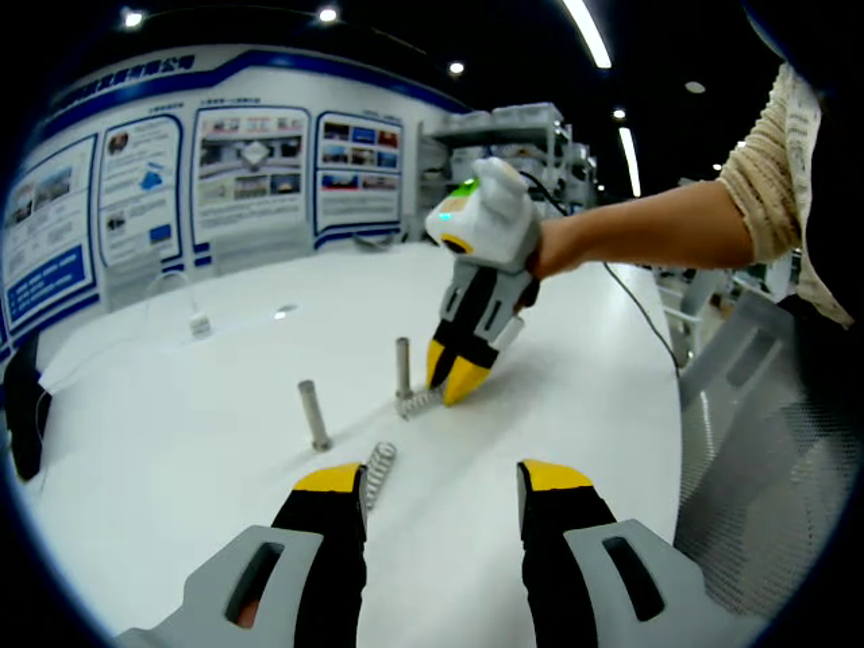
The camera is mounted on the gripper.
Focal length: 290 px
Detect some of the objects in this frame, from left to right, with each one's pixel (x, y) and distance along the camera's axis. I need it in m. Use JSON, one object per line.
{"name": "white power adapter", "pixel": [200, 324], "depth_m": 0.328}
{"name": "gray mesh chair", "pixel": [231, 254], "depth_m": 0.801}
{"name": "wall poster", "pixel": [249, 162], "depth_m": 1.444}
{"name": "metal bolt", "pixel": [320, 439], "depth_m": 0.188}
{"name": "wall poster", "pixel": [358, 177], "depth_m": 2.181}
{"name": "gray mesh chair", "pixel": [361, 242], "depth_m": 1.044}
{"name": "metal bolt", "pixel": [404, 392], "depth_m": 0.256}
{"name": "metal storage shelf", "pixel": [537, 134], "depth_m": 1.973}

